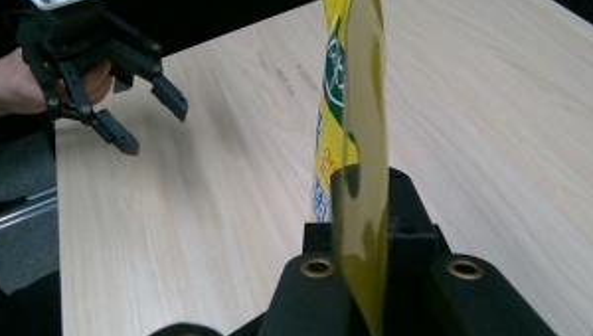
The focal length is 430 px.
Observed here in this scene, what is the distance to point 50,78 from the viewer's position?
0.35m

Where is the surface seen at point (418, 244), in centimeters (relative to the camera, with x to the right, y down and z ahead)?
(2.2, 1.4, 7.7)

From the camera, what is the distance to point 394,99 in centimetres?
44.1

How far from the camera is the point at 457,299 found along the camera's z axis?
0.06 meters

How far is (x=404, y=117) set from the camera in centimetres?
42.4

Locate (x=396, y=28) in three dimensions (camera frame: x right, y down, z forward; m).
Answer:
(0.123, -0.170, 0.515)

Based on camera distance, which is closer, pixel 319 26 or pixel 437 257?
pixel 437 257

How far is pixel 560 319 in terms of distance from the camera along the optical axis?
28.4cm

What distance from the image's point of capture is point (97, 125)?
0.34 meters

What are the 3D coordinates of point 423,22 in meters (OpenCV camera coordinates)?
(0.156, -0.177, 0.512)

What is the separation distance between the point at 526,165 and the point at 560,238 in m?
0.07

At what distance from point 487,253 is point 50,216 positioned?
1.30 meters

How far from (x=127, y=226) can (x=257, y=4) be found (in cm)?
64.4

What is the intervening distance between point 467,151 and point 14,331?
49.4 cm

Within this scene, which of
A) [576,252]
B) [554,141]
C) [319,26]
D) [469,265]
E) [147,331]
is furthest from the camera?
[319,26]

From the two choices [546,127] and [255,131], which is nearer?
[546,127]

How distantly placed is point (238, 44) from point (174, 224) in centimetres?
26.4

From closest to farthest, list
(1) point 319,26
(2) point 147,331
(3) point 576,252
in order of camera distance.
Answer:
(3) point 576,252
(2) point 147,331
(1) point 319,26

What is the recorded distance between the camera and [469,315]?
60mm

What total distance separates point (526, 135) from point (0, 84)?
0.50m

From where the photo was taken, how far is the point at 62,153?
0.49 meters

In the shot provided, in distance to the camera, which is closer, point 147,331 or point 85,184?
point 147,331

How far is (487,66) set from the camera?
44.6cm
